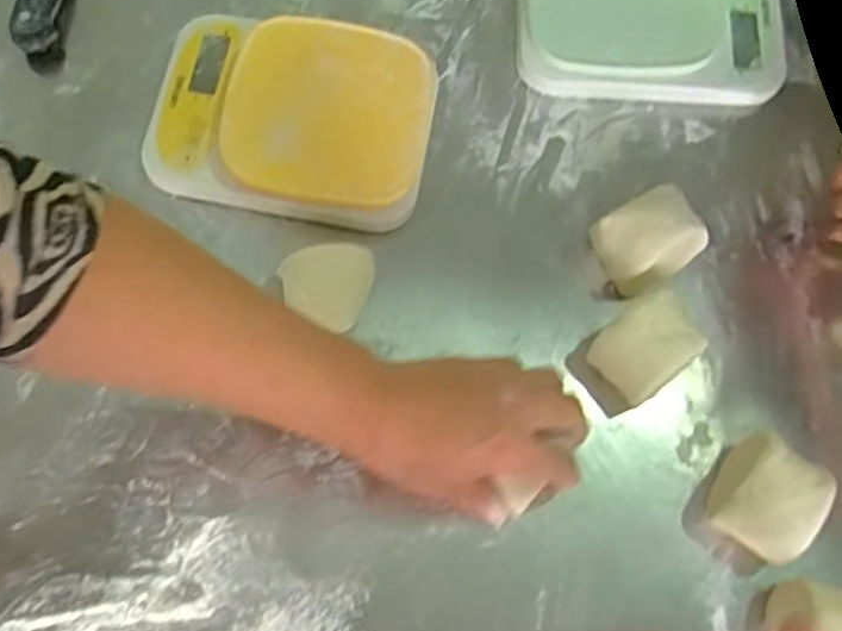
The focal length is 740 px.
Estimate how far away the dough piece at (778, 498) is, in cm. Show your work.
Edges: (717, 466), (820, 531)
True size ≈ 7.6 cm
Size in the image = √((820 - 717)² + (531 - 466)²) = 122 px
Depth = focal length · true size / size in the image = 740 · 7.6 / 122 = 46.1 cm
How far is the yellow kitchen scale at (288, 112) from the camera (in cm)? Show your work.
Edges: (157, 95), (428, 145)
True size ≈ 19.9 cm
Size in the image = √((428 - 157)² + (145 - 95)²) = 276 px
Depth = focal length · true size / size in the image = 740 · 19.9 / 276 = 53.4 cm
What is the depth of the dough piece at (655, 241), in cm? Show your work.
Edges: (604, 278), (702, 221)
True size ≈ 7.8 cm
Size in the image = √((702 - 604)² + (278 - 221)²) = 113 px
Depth = focal length · true size / size in the image = 740 · 7.8 / 113 = 51.1 cm
